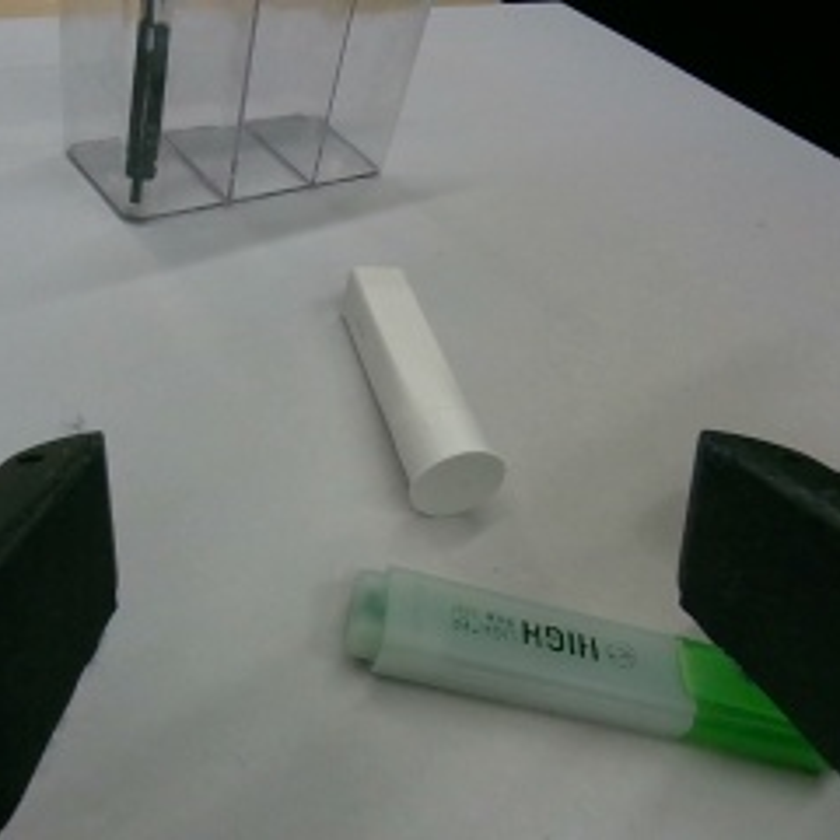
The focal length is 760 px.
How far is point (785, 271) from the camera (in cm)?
36.7
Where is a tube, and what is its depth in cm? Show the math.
Pixel: (411, 372)
Opposite edges: (377, 404), (452, 376)
Apparent size = √((452 - 377)² + (404 - 376)²) = 80 px
Physical size ≈ 2.4 cm
Distance = focal length · physical size / apparent size = 760 · 2.4 / 80 = 22.8 cm
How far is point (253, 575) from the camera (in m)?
0.187
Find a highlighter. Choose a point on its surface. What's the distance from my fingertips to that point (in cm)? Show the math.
Where the fingertips would meet: at (403, 471), depth ≈ 11.4 cm
Highlighter: at (544, 652), depth ≈ 17.4 cm
Forward = object depth - fingertip depth = 17.4 - 11.4 = 6.0 cm
Right of the fingertips ≈ 3.7 cm
Down from the fingertips ≈ 4.6 cm
Straight-line distance = √(forward² + right² + down²) = √(6.0² + 3.7² + 4.6²) = 8.4 cm
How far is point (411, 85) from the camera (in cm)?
42.8
